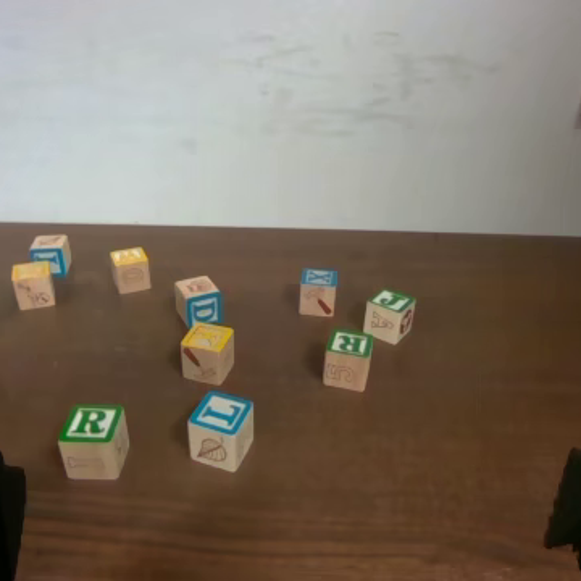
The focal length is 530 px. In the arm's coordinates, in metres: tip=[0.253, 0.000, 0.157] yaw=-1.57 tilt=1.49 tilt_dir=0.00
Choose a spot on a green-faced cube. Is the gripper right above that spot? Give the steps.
Green-faced cube: at (96, 438)
Where the gripper would land: below the picture
Error right in the picture ≈ -0.096 m
Error up in the picture ≈ 0.148 m
Picture right, in the arm's axes = (cos(yaw), sin(yaw)) = (cos(-1.57), sin(-1.57)) = (0.001, -1.000)
Picture up, in the arm's axes = (-sin(yaw), cos(yaw)) = (1.000, 0.001)
Move = error right · picture right + error up · picture up = -0.096 · (0.001, -1.000) + 0.148 · (1.000, 0.001) = (0.148, 0.096) m
New position = tip + move = (0.253, 0.000) + (0.148, 0.096) = (0.401, 0.096) m
Distance to move = √(0.148² + 0.096²) = 0.176 m
Lined up (within 0.02 m)? 0.176 ≥ 0.02, so no
